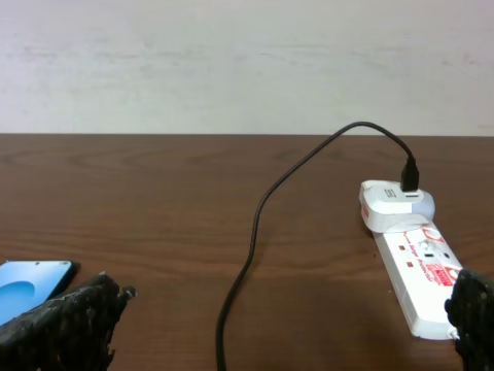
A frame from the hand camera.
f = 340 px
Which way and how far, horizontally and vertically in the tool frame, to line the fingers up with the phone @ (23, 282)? 0.241 m left, then 0.143 m down
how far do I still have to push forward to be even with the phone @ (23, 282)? 0.172 m
